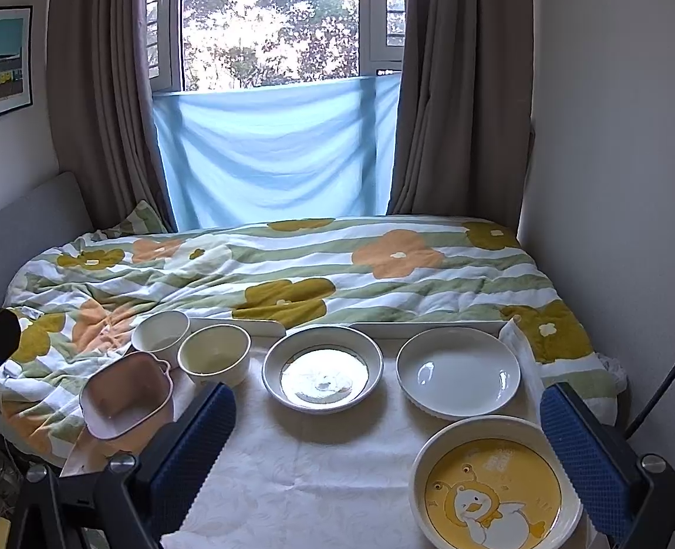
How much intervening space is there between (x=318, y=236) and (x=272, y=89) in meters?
0.71

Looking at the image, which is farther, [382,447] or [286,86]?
[286,86]

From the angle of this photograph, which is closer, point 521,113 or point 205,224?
point 521,113

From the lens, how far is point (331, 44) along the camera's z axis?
131.7 cm

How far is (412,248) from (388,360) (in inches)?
26.57

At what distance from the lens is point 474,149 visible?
1.30 meters

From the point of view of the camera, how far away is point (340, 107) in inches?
55.74

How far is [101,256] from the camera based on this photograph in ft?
3.81

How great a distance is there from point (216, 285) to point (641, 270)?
3.786 feet

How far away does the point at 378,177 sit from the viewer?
1.54 meters

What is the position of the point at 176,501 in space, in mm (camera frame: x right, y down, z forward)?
(-41, 54, 69)

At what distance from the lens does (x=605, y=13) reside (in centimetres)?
56.3

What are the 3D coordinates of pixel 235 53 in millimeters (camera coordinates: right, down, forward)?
(-480, -960, 1333)

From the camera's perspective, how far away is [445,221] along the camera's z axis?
127.6 centimetres

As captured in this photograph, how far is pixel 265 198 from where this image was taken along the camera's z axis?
5.175 ft

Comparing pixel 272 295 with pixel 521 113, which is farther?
pixel 521 113

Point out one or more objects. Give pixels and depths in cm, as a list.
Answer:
- table [327, 505]: 32.5 cm
- yellow duck plate [496, 491]: 30.2 cm
- plain white plate [458, 371]: 47.6 cm

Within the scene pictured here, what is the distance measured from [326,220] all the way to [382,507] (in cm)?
110.6
